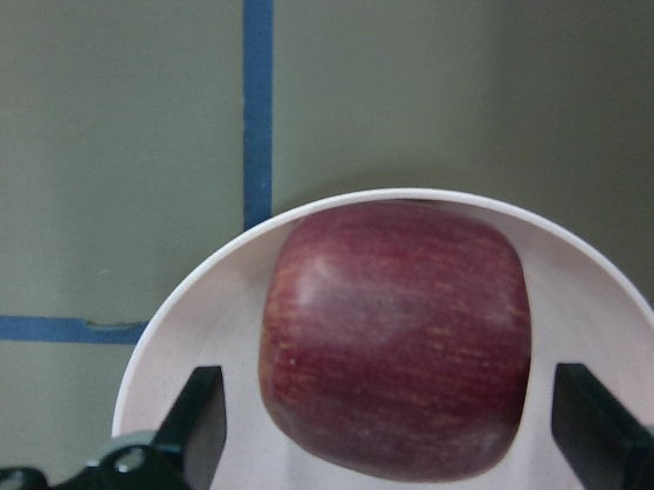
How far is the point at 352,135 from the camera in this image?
0.615 feet

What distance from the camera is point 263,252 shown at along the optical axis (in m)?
0.177

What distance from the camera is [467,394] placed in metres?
0.118

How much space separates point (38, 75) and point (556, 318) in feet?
0.645

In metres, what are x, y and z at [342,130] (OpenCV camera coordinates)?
(0.005, -0.039, 0.187)

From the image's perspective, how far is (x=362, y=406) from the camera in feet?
0.400

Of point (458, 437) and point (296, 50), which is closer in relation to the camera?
point (458, 437)

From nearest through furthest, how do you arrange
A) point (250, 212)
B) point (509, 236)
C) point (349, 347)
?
point (349, 347), point (509, 236), point (250, 212)

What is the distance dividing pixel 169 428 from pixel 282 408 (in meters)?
0.028

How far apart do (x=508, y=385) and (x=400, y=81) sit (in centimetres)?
10.8

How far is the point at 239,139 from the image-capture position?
0.189 m

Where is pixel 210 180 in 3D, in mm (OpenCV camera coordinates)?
(-41, -22, 193)

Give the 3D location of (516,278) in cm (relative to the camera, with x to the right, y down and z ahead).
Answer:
(4.5, 0.8, 12.7)

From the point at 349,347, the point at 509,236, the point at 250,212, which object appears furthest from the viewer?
the point at 250,212

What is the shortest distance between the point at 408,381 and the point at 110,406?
0.144 meters

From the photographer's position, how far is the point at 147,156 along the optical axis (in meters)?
0.192

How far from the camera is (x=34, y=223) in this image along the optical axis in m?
0.199

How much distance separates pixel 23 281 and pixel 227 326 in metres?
0.077

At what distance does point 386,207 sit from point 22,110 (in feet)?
0.433

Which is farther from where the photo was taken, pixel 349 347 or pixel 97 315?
pixel 97 315

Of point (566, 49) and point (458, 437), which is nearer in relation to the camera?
point (458, 437)

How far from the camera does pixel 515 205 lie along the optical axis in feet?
0.627

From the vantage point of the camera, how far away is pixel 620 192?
0.620 feet
